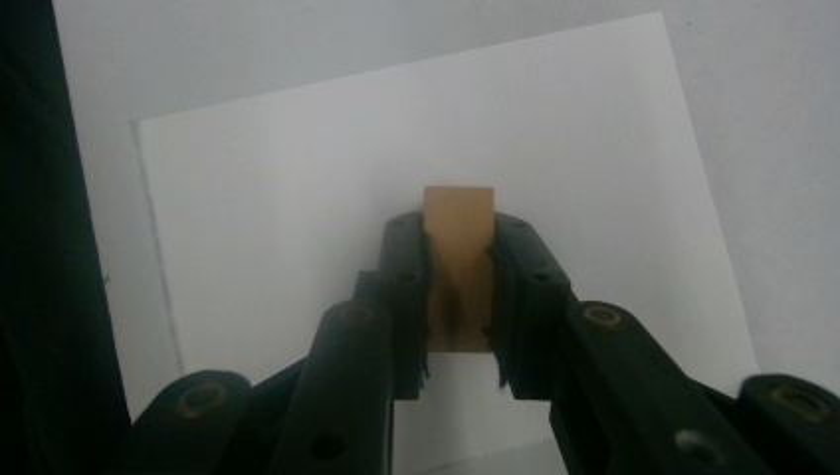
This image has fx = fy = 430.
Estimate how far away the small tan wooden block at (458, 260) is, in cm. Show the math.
True size ≈ 3.5 cm
Opposite edges: (458, 187), (458, 351)
Size in the image = 351 - 187 = 164 px
Distance from the camera = focal length × true size / size in the image = 430 × 3.5 / 164 = 9.2 cm
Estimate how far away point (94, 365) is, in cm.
10.9
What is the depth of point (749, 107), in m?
0.121
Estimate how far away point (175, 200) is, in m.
0.113
